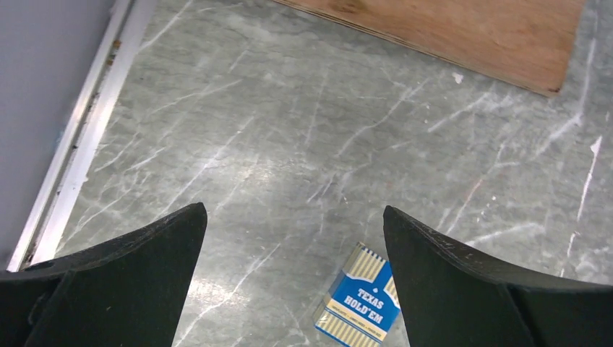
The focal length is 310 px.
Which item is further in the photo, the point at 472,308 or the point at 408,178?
the point at 408,178

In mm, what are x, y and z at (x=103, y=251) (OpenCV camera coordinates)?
(-57, 22, 87)

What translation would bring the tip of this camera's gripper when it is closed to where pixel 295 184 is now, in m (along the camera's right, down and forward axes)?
(-0.004, -0.008, 0.168)

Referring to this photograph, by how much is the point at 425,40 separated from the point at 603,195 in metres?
0.27

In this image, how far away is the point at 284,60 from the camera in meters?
0.32

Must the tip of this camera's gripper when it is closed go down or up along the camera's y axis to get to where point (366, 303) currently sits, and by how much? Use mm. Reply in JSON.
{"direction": "down", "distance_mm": 105}

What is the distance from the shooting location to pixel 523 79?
0.33 m

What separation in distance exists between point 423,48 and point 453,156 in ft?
0.39

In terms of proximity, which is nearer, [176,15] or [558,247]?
[176,15]

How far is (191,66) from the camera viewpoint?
0.31 metres

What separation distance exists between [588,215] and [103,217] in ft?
1.69

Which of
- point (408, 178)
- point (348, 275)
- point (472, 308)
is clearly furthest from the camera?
point (408, 178)

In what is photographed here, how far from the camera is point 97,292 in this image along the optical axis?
0.242 feet

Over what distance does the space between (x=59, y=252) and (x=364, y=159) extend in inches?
12.32

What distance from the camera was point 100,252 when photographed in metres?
0.09

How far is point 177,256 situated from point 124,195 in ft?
0.74

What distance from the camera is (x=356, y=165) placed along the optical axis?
0.32 m

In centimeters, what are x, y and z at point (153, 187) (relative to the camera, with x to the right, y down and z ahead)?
(-15.0, 1.2, 30.6)

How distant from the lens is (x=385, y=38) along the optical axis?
1.078 ft

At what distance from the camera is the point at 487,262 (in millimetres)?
83

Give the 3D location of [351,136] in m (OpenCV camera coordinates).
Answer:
(0.048, -0.041, 0.325)

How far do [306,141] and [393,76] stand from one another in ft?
0.38

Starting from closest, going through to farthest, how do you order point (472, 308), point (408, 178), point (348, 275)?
point (472, 308)
point (348, 275)
point (408, 178)

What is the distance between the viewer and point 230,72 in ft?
1.04

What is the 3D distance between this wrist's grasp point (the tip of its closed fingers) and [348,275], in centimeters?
17.3

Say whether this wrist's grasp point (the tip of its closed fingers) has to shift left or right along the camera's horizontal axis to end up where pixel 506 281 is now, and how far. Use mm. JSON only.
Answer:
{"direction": "right", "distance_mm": 47}

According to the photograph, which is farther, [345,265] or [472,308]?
[345,265]
